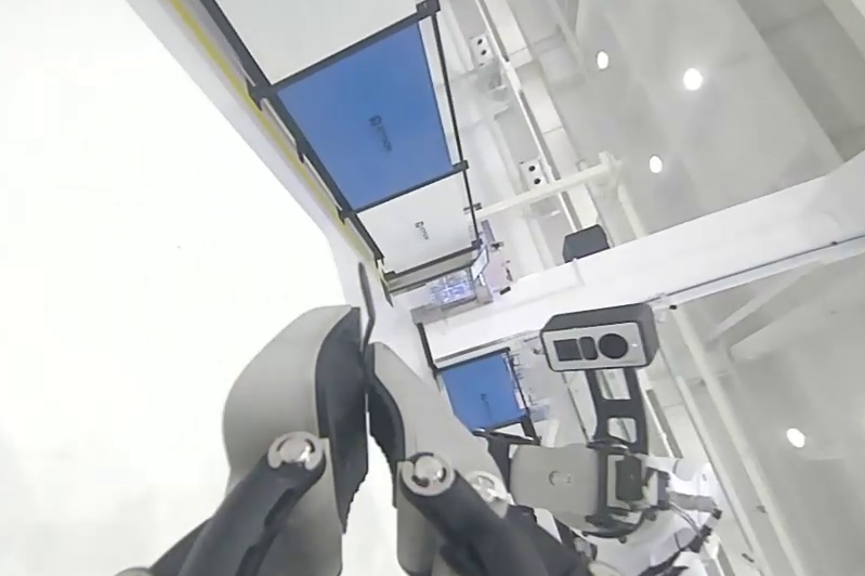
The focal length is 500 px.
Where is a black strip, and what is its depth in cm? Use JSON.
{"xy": [428, 7], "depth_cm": 204.0}
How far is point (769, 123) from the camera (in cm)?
317.6
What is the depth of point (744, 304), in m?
3.970
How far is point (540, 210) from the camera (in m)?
4.854
